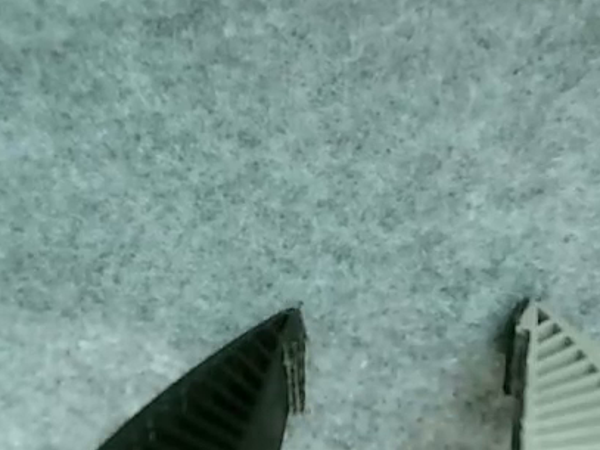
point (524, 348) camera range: 12 cm
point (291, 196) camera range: 14 cm
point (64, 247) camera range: 14 cm
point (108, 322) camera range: 15 cm
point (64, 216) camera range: 14 cm
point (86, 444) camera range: 15 cm
